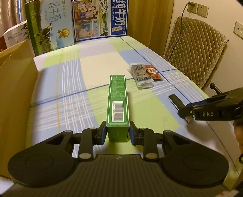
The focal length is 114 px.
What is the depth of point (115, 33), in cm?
53.6
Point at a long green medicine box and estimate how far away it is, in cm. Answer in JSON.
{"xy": [118, 97], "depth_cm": 17.0}
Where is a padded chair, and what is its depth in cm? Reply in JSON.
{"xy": [196, 50], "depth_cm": 57.5}
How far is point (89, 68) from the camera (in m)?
0.330
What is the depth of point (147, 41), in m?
0.780
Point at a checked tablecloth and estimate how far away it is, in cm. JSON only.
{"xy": [73, 94], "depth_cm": 25.6}
